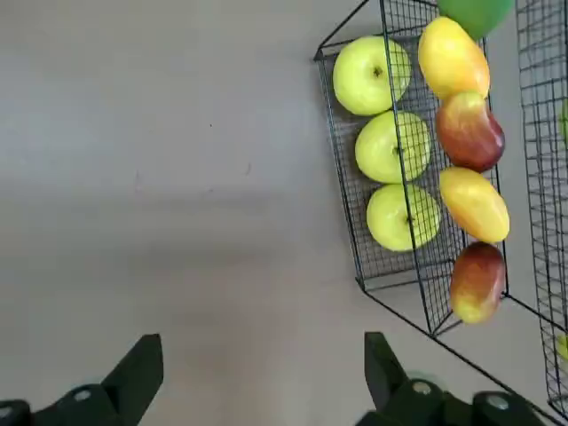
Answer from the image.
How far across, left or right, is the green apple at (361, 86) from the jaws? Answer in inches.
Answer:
Maybe 4.5 in to the right.
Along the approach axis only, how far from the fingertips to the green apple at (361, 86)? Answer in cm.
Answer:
35.3 cm in the pointing direction.
